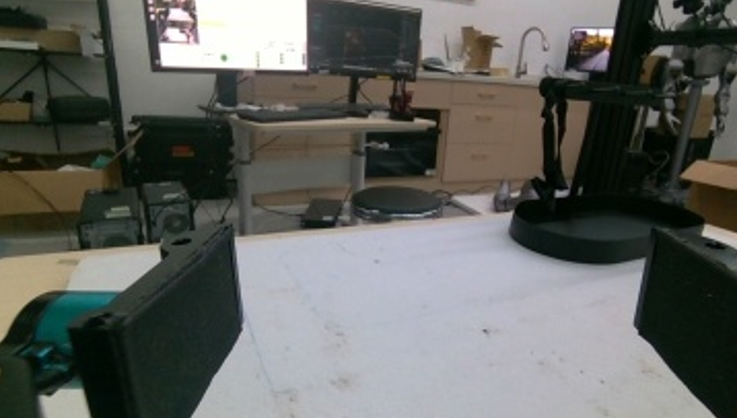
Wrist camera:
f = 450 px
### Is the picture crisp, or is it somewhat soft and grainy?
Somewhat soft and grainy.

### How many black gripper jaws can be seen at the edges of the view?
There are two black gripper jaws.

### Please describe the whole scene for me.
A robot gripper's black jaws reach in over a white work surface with a few smudges, and a round-edged black tray sits toward the far right. Behind it is a cluttered room with a desk holding monitors, a round stool, cardboard boxes and wooden cabinets with a sink tap above them.

### Could you work out the distance between the spot at pixel <313, 246> and the tray @ <600, 227>? In metres, please. Answer in JSON.
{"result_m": 0.41}

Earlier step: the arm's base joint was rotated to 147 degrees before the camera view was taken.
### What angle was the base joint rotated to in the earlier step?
The base joint was rotated to 147 degrees.

